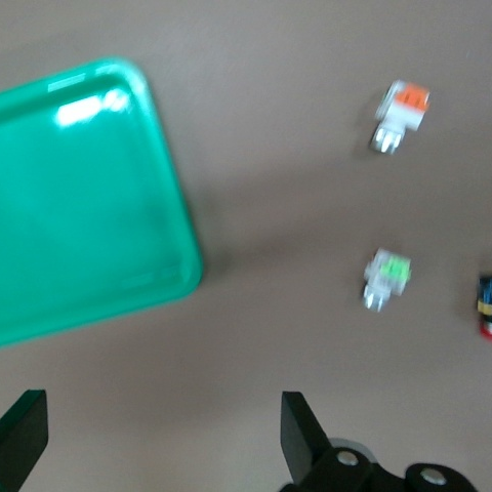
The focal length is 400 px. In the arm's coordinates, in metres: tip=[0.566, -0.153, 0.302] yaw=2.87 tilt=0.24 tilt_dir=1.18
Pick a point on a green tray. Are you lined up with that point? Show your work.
Green tray: at (27, 207)
Spot straight below the gripper: (187, 223)
Error right in the image ≈ -0.187 m
Error up in the image ≈ 0.015 m
Image right, in the arm's axes = (cos(yaw), sin(yaw)) = (cos(2.87), sin(2.87)) = (-0.963, 0.268)
Image up, in the arm's axes = (-sin(yaw), cos(yaw)) = (-0.268, -0.963)
Move = error right × image right + error up × image up = -0.187 × (-0.963, 0.268) + 0.015 × (-0.268, -0.963) = (0.176, -0.065) m
Goal = tip + move = (0.566, -0.153) + (0.176, -0.065) = (0.742, -0.218) m
Length of the move = √(0.176² + (-0.065)²) = 0.188 m
Lined up (within 0.02 m)? 0.188 ≥ 0.02, so no
